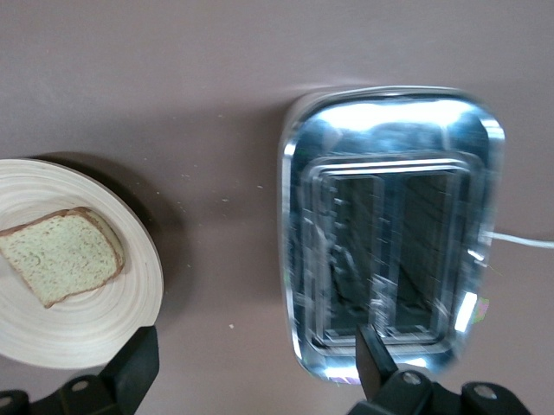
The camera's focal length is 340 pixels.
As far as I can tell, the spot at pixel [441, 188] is 250 mm from the camera.
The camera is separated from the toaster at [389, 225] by 248 mm.
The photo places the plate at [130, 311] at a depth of 459 mm.
